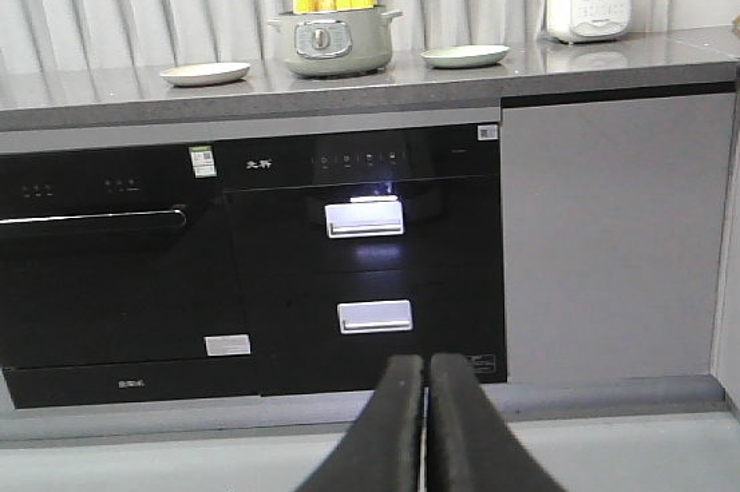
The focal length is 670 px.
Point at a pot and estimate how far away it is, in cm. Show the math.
Location: (337, 42)
Endpoints: (282, 46), (390, 38)
Size in pixels = √((390 - 282)² + (46 - 38)²) = 108 px
Physical size ≈ 23.1 cm
Depth = focal length × physical size / size in pixels = 670 × 23.1 / 108 = 143.3 cm
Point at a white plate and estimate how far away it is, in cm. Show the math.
Location: (201, 72)
Endpoints: (162, 77), (246, 71)
Size in pixels = √((246 - 162)² + (77 - 71)²) = 84 px
Physical size ≈ 17.5 cm
Depth = focal length × physical size / size in pixels = 670 × 17.5 / 84 = 139.6 cm
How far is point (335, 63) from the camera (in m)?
1.401
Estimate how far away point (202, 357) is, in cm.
156.8
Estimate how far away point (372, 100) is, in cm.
131.6
